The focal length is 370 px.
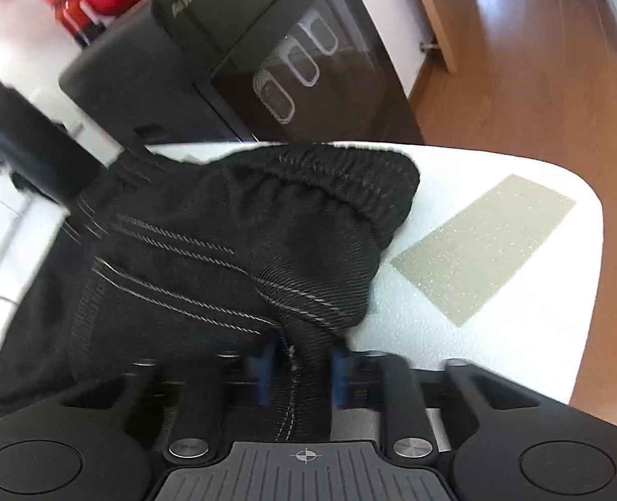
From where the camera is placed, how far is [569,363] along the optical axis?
0.120 meters

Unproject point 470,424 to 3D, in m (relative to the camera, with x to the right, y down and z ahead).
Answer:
(0.032, 0.034, 0.065)

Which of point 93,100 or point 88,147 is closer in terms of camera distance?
point 93,100

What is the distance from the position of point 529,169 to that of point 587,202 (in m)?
0.036

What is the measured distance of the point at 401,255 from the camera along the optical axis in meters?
0.184

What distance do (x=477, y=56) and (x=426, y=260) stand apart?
1.499 metres

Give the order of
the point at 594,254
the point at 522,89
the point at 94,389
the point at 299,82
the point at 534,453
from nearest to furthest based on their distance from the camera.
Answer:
the point at 534,453, the point at 94,389, the point at 594,254, the point at 299,82, the point at 522,89

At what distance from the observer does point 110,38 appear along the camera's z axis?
0.957ft

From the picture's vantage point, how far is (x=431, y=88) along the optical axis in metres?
1.302

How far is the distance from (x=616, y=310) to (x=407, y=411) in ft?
2.996

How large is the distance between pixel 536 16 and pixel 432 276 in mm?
1828

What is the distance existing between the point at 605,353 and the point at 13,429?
939mm

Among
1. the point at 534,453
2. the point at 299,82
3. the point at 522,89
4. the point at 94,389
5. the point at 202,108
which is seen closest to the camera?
the point at 534,453

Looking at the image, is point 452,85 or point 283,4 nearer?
point 283,4

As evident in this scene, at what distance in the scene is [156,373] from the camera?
0.083m

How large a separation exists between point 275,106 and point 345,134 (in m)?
0.136

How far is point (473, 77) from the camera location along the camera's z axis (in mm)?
1235

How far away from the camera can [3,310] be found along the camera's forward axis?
42.2cm

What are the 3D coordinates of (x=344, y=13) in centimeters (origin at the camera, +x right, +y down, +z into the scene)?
(4.9, -31.9, 44.1)

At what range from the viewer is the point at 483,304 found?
15.2 centimetres

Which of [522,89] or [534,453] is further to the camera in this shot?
[522,89]

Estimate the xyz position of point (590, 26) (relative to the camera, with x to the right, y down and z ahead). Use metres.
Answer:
(1.232, -0.962, 1.082)

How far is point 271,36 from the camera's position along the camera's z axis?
35.2cm
